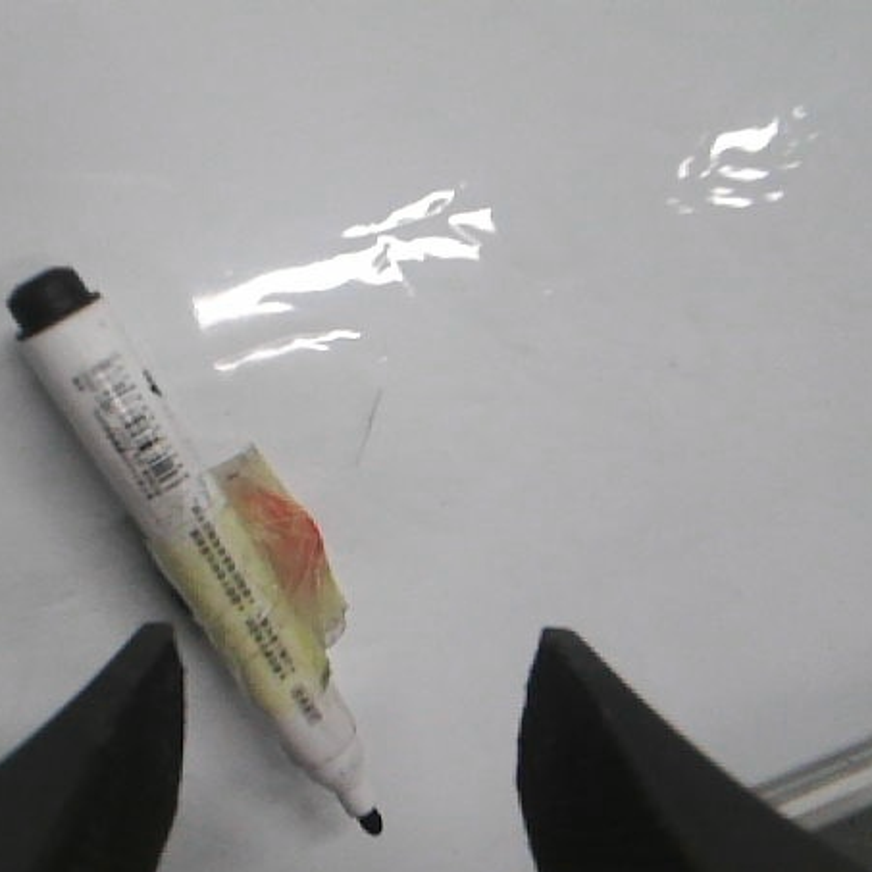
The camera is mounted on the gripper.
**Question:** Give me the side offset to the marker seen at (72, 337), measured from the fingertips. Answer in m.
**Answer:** Should be 0.047 metres left.

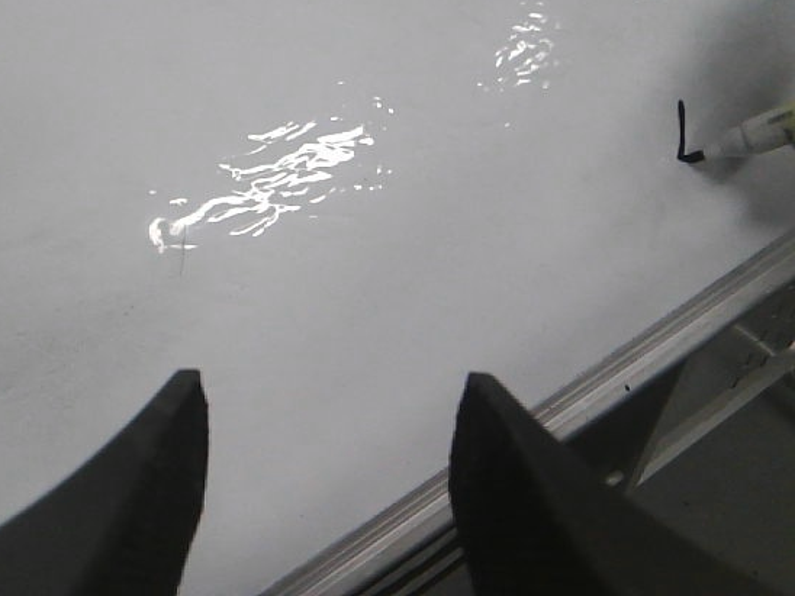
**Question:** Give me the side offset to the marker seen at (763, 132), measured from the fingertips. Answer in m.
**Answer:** Should be 0.178 metres right.

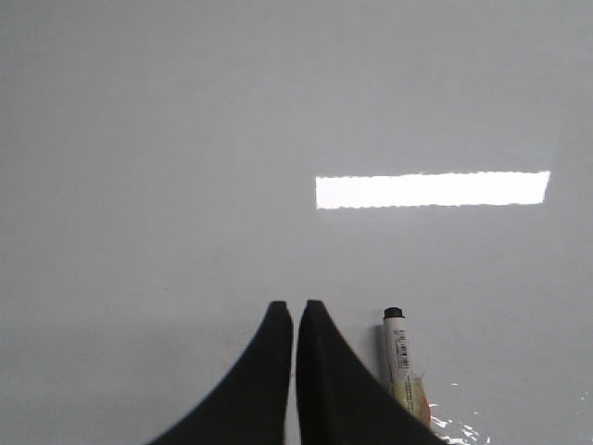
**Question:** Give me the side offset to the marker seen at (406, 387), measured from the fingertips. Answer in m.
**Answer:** Should be 0.077 metres right.

